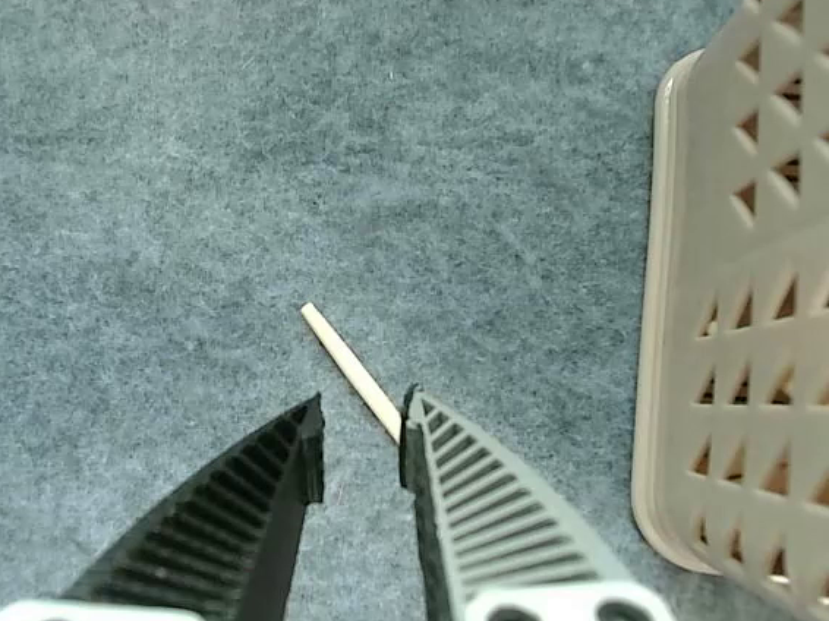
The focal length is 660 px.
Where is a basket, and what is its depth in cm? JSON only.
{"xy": [730, 485], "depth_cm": 12.9}
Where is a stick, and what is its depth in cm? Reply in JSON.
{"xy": [378, 402], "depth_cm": 18.2}
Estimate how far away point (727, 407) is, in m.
0.134
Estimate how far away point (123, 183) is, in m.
0.198
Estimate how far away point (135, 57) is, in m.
0.203
